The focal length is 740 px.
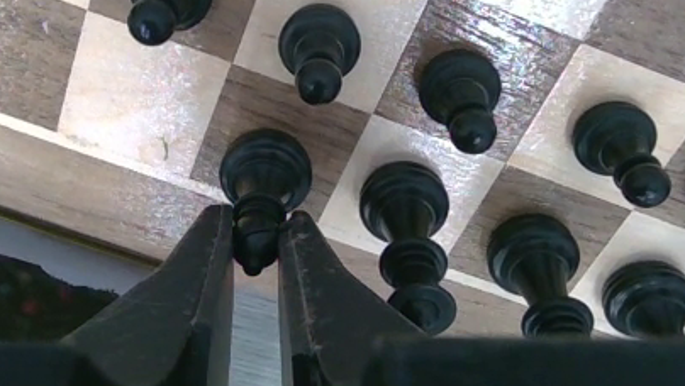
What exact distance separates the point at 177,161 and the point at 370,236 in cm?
4.7

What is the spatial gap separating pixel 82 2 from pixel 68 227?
0.057 meters

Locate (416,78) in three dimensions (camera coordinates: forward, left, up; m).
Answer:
(0.147, -0.014, 0.023)

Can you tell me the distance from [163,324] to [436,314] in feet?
0.197

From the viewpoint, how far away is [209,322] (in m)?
0.087

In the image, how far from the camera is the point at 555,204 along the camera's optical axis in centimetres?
16.5

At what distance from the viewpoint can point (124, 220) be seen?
0.166m

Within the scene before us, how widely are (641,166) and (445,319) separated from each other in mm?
45

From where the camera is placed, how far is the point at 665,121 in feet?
0.504

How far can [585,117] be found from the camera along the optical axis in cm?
15.1

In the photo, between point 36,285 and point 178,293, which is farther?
point 36,285

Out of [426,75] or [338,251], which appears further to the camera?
[338,251]

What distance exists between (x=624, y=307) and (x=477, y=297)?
0.104 feet

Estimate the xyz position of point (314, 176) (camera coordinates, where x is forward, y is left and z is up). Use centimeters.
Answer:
(16.0, 0.6, 0.4)

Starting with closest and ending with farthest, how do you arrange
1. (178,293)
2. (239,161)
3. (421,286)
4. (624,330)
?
(178,293), (421,286), (239,161), (624,330)

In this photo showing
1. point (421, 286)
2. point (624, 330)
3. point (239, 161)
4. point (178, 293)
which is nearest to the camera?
point (178, 293)

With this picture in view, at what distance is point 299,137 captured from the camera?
0.154 meters

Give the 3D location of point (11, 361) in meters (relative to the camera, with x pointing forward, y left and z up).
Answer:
(0.032, 0.015, -0.008)

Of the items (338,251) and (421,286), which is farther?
(338,251)

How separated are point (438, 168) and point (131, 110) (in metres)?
0.066

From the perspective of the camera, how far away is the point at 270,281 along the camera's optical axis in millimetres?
193

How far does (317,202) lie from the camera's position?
0.537 feet

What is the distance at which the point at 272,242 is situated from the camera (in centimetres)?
13.3
